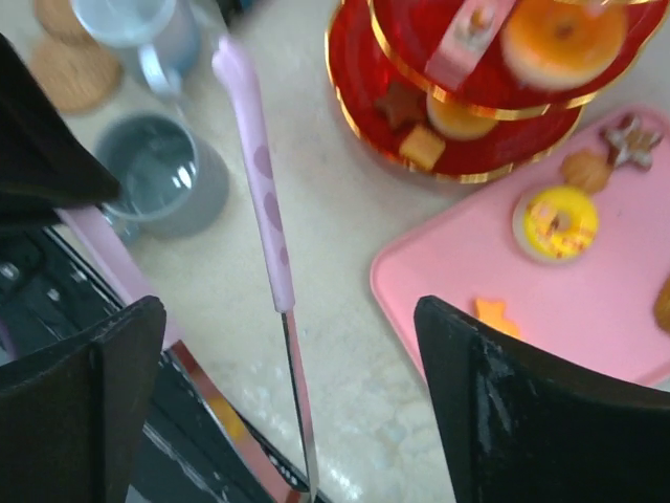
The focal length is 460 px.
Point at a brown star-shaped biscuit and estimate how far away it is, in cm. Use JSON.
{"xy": [398, 104], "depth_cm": 41.8}
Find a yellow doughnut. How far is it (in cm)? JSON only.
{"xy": [555, 214], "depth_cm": 38.3}
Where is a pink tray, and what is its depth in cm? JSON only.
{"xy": [580, 304], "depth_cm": 40.7}
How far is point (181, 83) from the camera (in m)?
0.445
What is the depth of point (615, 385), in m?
0.077
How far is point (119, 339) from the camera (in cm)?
11.0
